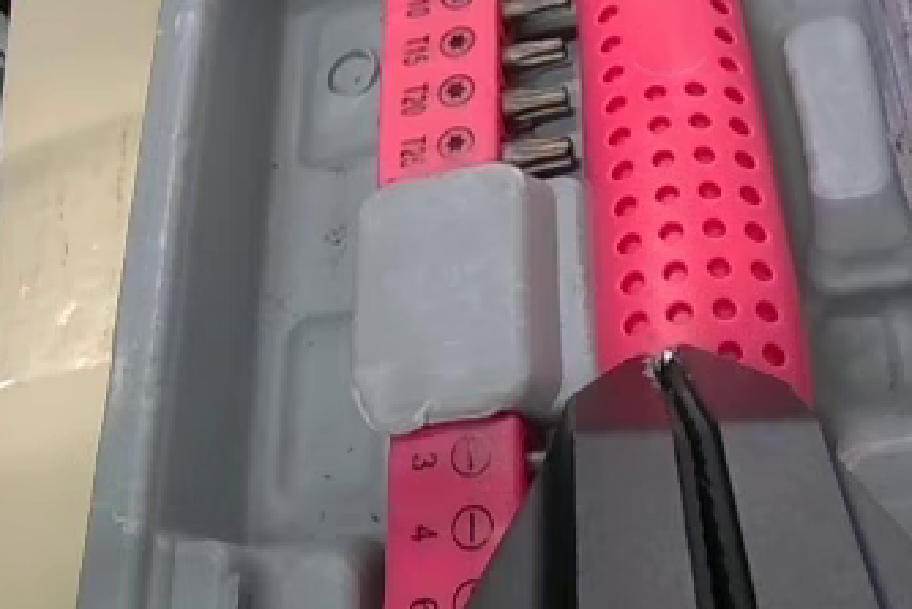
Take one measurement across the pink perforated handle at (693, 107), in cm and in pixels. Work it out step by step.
Physical span ~ 2.0 cm
Edges: (583, 123), (759, 98)
Span in the image = sqrt((759 - 583)**2 + (123 - 98)**2) = 178 px
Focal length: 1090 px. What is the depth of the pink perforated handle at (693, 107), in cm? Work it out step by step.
Depth = focal length * physical span / span in the image = 1090 * 2.0 / 178 = 12.2 cm
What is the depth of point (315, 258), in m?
0.148
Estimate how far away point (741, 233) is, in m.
0.116
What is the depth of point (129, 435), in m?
0.128
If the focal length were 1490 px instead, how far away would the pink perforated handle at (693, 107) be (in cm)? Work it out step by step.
Depth = focal length * physical span / span in the image = 1490 * 2.0 / 178 = 16.7 cm
